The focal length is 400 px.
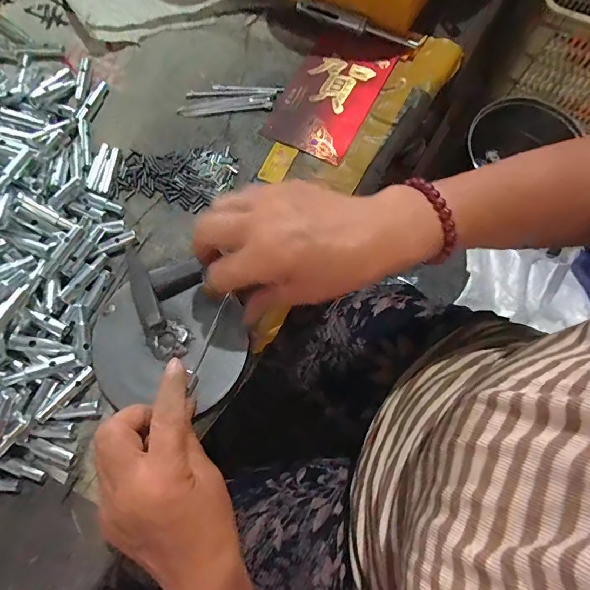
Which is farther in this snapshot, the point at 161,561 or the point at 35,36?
the point at 35,36

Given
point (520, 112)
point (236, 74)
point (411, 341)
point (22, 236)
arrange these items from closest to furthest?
point (22, 236) < point (236, 74) < point (411, 341) < point (520, 112)

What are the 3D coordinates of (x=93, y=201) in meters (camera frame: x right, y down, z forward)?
(-0.187, -0.087, 0.375)

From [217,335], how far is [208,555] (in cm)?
15.4

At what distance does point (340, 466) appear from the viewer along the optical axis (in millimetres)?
519

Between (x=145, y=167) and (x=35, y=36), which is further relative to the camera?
(x=35, y=36)

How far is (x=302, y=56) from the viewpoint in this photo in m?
0.429

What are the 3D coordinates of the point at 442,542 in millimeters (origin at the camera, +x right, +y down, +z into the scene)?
(97, 162, 264)

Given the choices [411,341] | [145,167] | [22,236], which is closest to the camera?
[22,236]

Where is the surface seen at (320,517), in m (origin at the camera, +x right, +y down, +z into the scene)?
(0.029, 0.253, 0.459)

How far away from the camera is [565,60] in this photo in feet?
3.538

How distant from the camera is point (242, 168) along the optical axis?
0.390 metres

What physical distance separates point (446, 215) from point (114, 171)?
30.8 centimetres

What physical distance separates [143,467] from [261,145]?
299mm

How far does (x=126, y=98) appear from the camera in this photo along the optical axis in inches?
16.64

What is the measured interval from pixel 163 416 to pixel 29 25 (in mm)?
468

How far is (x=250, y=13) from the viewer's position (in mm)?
447

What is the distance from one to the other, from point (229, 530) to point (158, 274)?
205mm

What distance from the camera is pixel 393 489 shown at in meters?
0.385

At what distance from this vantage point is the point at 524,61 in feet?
3.627

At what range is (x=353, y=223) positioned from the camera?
0.880ft

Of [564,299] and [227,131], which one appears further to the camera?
[564,299]

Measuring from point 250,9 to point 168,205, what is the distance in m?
0.256
